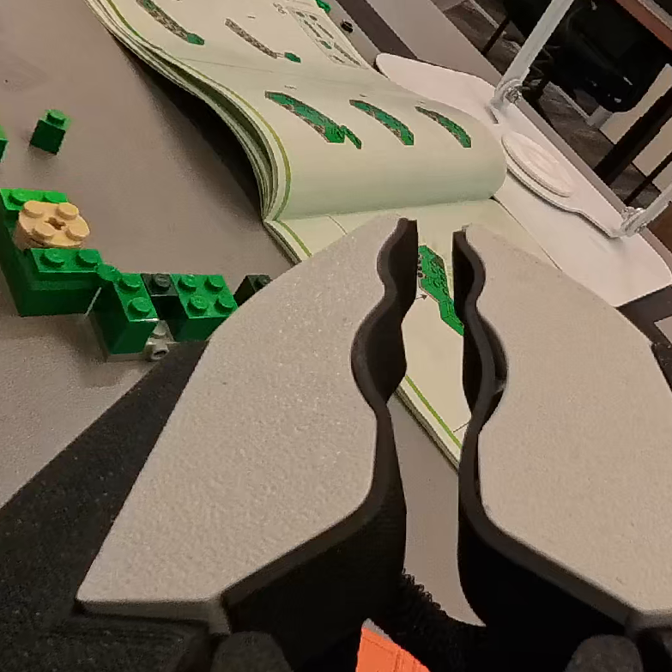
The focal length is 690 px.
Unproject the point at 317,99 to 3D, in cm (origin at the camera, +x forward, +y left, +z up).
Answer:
(29.7, 0.6, 10.4)

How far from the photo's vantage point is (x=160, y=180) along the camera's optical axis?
0.800ft

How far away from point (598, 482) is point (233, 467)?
0.131 ft

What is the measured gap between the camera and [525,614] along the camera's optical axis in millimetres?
71

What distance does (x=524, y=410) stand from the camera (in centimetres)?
8.2

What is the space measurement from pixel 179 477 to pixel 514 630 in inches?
1.55

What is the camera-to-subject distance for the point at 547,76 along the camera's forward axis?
2.39 m

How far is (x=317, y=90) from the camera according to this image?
0.31 metres

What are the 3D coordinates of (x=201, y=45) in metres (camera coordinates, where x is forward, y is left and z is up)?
(0.319, 0.060, 0.134)

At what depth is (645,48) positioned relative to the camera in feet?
5.10

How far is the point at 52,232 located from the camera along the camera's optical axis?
7.02 inches

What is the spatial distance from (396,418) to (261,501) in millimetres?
153

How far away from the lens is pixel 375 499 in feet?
0.24

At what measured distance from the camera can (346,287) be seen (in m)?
0.10

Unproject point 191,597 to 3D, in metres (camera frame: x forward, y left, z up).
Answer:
(0.068, 0.012, -0.024)
